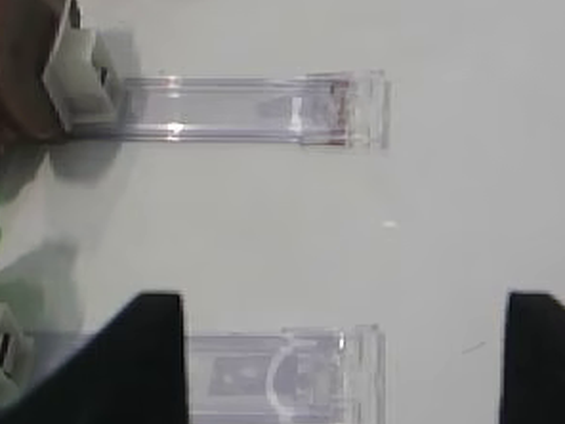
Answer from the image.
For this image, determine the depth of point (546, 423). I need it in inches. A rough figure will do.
about 4 in
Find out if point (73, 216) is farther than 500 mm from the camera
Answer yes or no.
no
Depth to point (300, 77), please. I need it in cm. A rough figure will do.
about 43 cm
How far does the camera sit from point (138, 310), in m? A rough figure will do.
about 0.11 m
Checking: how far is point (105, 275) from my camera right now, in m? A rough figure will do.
about 0.38 m
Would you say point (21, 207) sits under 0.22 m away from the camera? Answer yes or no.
no
